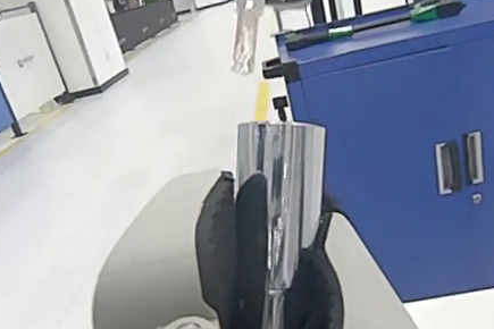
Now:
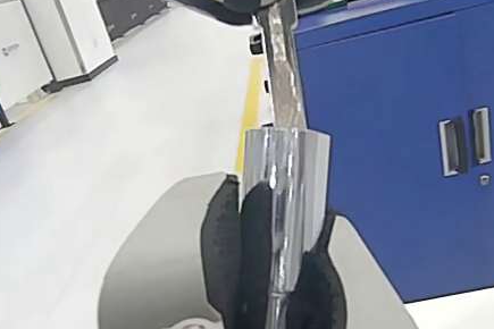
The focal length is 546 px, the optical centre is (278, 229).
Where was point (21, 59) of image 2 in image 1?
[35, 71]
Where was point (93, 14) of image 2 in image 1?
[106, 27]
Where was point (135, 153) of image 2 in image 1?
[145, 164]
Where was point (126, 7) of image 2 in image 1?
[138, 21]
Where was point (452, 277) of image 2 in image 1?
[446, 288]
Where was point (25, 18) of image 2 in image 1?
[40, 31]
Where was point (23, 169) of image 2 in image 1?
[35, 177]
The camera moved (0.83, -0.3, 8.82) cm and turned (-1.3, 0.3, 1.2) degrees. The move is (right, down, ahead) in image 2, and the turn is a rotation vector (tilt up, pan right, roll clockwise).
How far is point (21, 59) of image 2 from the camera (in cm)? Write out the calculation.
Same point in image 1: (35, 71)
Lens distortion: too large to triangulate
Depth ≈ 545.5 cm
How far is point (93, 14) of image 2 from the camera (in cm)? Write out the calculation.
Same point in image 1: (106, 27)
Lens distortion: small
With the camera's turn undone = (106, 27) rotated by (1.3, -0.3, -1.2) degrees = (97, 16)
Parallax in x = 97 - 93 = 4 px, too small to triangulate
Depth ≈ 604.1 cm
